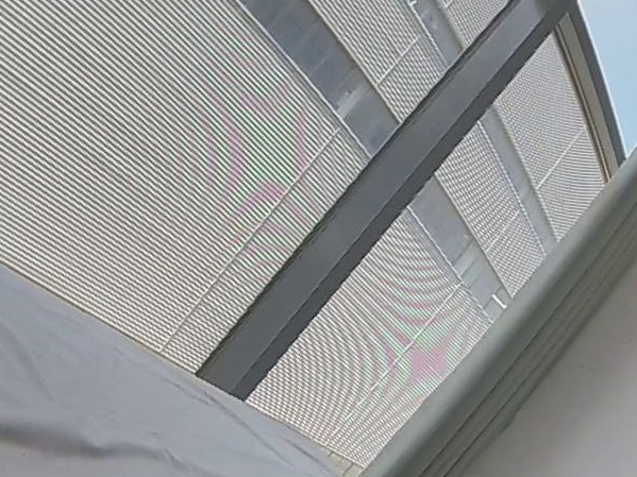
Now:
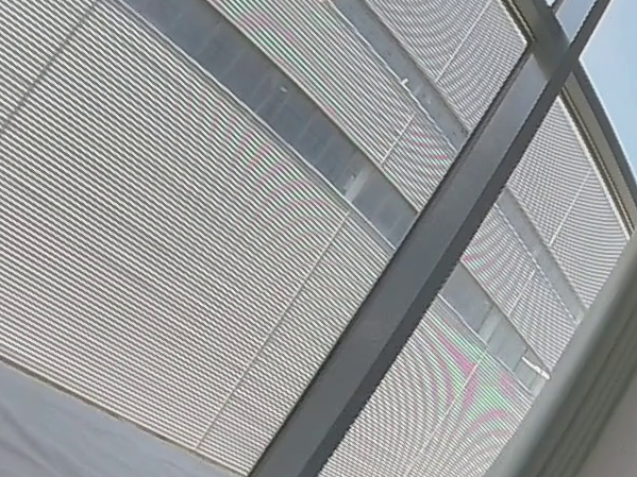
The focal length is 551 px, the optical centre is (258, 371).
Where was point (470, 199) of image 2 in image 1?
[445, 124]
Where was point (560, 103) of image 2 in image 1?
[552, 42]
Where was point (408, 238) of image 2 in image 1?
[380, 155]
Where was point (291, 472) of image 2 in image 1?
[238, 371]
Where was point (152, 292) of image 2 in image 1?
[115, 183]
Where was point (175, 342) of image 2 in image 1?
[134, 234]
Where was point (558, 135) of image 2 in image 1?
[549, 74]
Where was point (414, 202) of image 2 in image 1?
[399, 123]
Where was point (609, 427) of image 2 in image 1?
[557, 368]
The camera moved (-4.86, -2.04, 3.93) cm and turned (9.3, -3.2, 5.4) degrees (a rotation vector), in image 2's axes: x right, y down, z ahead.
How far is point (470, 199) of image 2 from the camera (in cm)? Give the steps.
In image 1: (445, 124)
Lens distortion: too large to triangulate
Estimated depth ≈ 145.5 cm
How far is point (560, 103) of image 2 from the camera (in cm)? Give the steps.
In image 1: (552, 42)
Lens distortion: too large to triangulate
Estimated depth ≈ 161.0 cm
